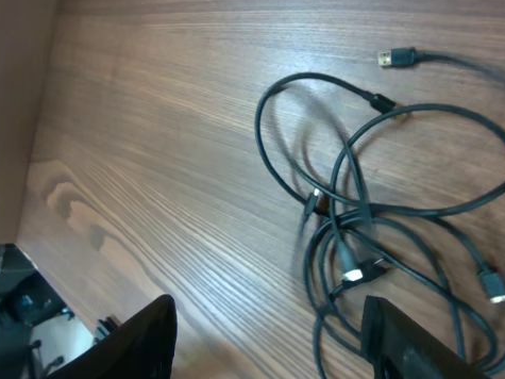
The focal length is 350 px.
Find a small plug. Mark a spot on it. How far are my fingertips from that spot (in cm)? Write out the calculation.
Where the fingertips would meet: at (273, 313), depth: about 9.5 cm
Small plug: at (493, 284), depth: about 25.6 cm
Forward = object depth - fingertip depth = 25.6 - 9.5 = 16.1 cm
Right of the fingertips: about 16.5 cm
Down from the fingertips: about 3.9 cm
Total distance = sqrt(forward^2 + right^2 + down^2) = sqrt(16.1^2 + 16.5^2 + 3.9^2) = 23.4 cm
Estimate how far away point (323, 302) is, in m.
0.340
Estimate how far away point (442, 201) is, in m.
0.283
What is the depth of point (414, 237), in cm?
29.4
